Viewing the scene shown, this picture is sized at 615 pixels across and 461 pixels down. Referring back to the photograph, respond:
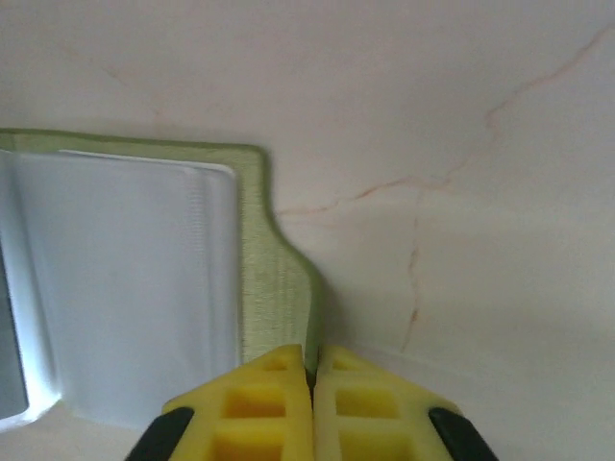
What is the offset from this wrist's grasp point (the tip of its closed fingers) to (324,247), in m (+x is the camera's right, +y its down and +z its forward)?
(0.004, -0.029, 0.006)

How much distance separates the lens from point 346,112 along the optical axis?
0.088 metres

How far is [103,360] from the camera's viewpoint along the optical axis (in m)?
0.133

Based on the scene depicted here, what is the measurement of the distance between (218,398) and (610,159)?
0.289 ft

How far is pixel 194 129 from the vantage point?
0.102m

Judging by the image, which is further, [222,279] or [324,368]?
[222,279]

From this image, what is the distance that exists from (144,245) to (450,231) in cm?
8.7

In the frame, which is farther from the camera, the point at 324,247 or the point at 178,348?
the point at 178,348

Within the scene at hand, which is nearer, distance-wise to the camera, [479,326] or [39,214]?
[479,326]

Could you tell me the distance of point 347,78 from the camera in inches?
3.38

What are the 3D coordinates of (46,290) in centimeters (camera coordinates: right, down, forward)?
(-8.9, 2.1, 12.9)

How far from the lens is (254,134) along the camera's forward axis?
9.7 cm

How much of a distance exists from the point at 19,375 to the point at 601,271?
0.586ft

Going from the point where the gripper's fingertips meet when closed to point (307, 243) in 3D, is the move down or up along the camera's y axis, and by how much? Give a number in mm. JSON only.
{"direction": "up", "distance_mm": 30}

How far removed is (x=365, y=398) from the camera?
0.239 ft

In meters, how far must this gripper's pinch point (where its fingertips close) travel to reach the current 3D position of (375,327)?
0.020

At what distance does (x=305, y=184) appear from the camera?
0.316 feet

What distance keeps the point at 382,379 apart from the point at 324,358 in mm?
15

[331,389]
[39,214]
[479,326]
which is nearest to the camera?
[331,389]

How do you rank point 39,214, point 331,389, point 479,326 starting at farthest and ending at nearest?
point 39,214 > point 479,326 > point 331,389

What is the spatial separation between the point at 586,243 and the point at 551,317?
0.019m

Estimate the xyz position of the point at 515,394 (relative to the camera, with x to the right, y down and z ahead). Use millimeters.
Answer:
(53, 41, 94)

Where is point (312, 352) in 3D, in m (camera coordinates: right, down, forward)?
(0.002, 0.028, 0.087)

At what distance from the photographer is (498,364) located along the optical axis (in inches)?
3.67

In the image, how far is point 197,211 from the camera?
0.107 metres

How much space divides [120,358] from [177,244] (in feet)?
0.171

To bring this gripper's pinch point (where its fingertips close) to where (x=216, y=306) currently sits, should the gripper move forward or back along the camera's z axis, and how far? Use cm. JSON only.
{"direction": "forward", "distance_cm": 1.8}
